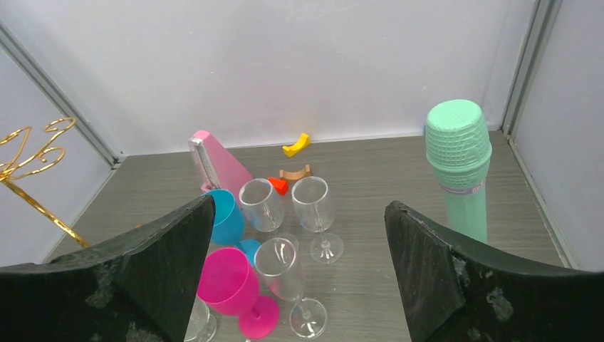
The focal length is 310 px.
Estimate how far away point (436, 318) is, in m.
0.093
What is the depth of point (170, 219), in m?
0.114
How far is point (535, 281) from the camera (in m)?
0.054
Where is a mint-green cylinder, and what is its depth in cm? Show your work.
Pixel: (459, 160)
Edge pixels: (435, 174), (488, 169)
Apparent span = √((488 − 435)² + (174 − 169)²) = 53 px
Actual span ≈ 3.8 cm
Depth = focal length × actual span ÷ apparent span = 310 × 3.8 ÷ 53 = 22.2 cm
